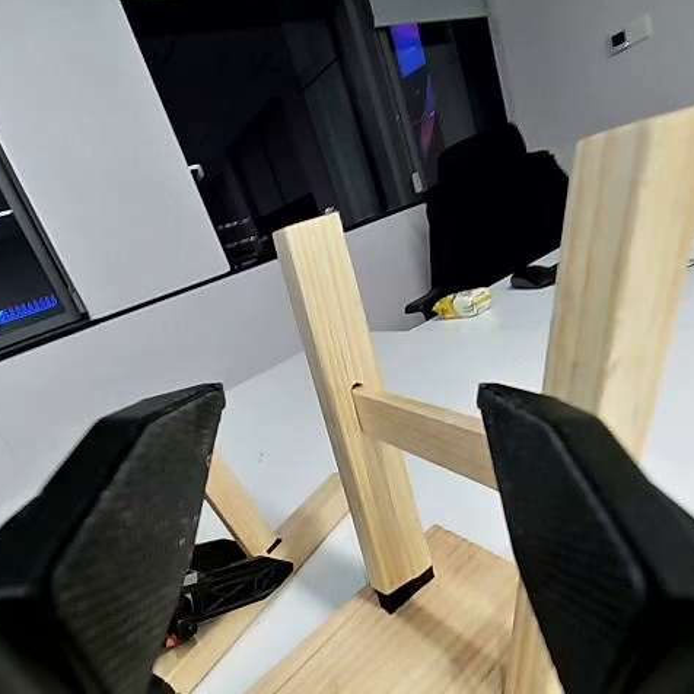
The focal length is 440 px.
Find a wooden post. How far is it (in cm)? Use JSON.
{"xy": [642, 172], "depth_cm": 10.0}
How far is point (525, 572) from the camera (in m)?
0.08
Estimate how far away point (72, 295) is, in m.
1.32
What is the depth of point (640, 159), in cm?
9.9
